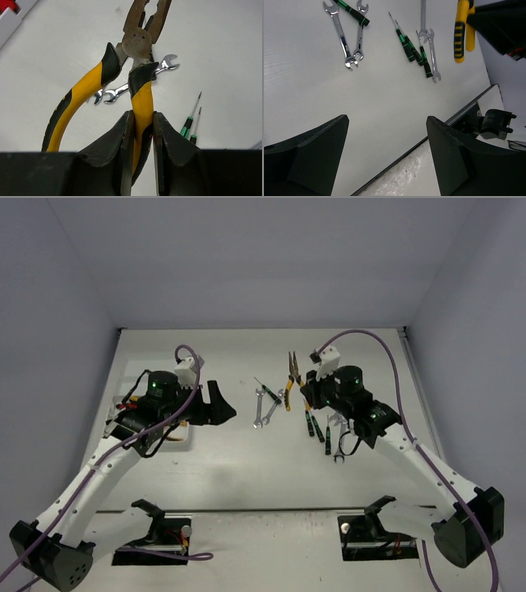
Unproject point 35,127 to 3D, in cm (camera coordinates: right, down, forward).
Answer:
(-16.1, 5.1, 38.4)

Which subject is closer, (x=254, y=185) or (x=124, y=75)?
(x=254, y=185)

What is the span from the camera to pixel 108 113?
0.375 metres

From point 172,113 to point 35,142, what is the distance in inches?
9.18

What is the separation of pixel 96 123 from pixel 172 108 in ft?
0.422

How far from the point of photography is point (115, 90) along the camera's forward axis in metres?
0.382

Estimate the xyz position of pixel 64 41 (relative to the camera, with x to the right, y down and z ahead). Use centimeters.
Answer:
(-12.6, -10.7, 41.9)

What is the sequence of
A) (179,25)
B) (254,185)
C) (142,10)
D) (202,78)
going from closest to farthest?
(254,185), (142,10), (202,78), (179,25)

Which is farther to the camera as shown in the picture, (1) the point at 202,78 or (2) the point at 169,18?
(2) the point at 169,18

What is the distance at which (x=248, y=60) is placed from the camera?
1.207 ft

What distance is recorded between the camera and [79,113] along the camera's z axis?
381mm

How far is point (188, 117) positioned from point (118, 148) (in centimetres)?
28.4

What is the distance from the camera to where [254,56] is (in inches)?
14.50

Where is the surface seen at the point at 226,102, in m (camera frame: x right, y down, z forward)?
(0.158, 0.008, 0.355)

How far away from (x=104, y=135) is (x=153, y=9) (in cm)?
36.9

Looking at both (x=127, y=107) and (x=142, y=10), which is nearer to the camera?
(x=142, y=10)

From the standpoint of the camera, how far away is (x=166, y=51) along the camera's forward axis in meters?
0.390

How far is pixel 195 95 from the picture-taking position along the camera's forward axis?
0.364 meters

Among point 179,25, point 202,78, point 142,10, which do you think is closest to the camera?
point 142,10

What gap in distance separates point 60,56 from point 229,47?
0.308m

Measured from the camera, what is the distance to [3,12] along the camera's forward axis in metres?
0.400

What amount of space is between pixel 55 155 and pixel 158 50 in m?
0.374

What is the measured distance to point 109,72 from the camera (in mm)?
136
